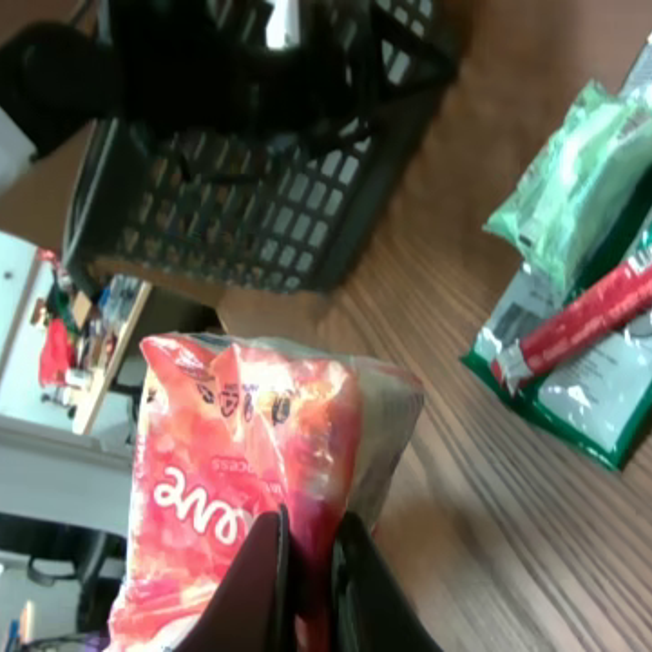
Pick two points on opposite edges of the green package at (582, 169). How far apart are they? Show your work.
True size ≈ 5.8 cm
Endpoints: (548, 143), (624, 201)
Size in pixels = sqrt((624 - 548)^2 + (201 - 143)^2) = 96 px
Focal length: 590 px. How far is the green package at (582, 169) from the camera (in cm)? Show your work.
Distance from the camera = focal length * true size / size in pixels = 590 * 5.8 / 96 = 35.6 cm
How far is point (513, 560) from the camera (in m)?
0.370
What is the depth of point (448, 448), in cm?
44.6
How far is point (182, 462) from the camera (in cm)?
11.3
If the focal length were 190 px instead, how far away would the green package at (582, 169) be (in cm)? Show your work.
Distance from the camera = focal length * true size / size in pixels = 190 * 5.8 / 96 = 11.5 cm
